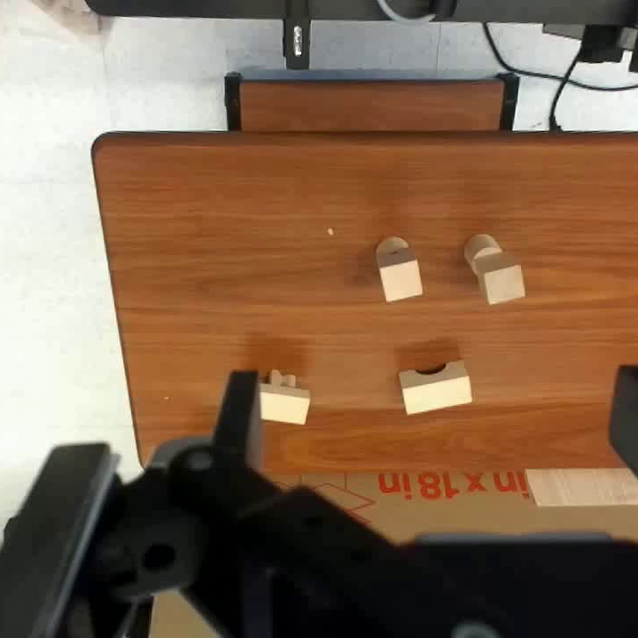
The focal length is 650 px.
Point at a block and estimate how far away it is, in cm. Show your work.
Position in the image: (433, 391)
Opposite edges: (402, 393), (468, 381)
Apparent size = √((468 - 402)² + (393 - 381)²) = 67 px
Actual size ≈ 6.2 cm
Depth = focal length · actual size / apparent size = 650 · 6.2 / 67 = 60.1 cm
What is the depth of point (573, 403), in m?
0.649
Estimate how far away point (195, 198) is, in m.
0.532
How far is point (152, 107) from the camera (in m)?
1.204
